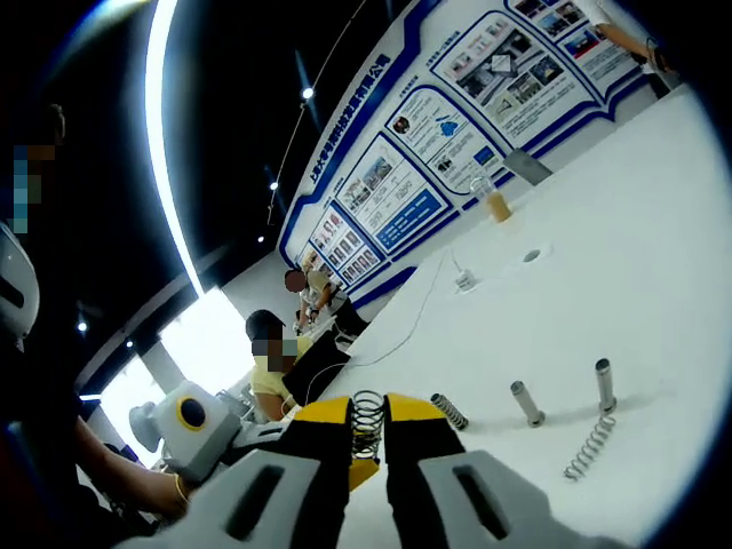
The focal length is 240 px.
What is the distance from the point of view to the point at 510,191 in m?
1.748

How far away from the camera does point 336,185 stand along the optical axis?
2.896 meters

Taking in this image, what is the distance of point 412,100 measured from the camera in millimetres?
1703

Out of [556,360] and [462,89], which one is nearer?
[556,360]

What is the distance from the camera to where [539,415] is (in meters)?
0.145

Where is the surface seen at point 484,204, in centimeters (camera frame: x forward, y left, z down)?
(74.1, -39.9, -27.5)

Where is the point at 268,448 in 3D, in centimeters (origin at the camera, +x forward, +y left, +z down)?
(14.1, 7.9, 12.9)

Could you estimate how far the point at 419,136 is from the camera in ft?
6.305

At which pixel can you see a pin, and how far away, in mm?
(526, 403), 143 mm

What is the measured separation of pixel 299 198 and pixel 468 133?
268.0 centimetres

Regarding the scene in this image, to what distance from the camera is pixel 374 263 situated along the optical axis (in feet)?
11.153

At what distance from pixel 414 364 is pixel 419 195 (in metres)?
2.225

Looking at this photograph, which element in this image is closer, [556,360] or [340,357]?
[556,360]

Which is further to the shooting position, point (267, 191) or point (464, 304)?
point (267, 191)

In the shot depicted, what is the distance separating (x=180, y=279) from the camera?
3201 millimetres

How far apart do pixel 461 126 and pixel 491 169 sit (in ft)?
1.510

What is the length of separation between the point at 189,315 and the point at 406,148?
4.494 m

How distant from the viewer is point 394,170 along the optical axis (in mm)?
2323
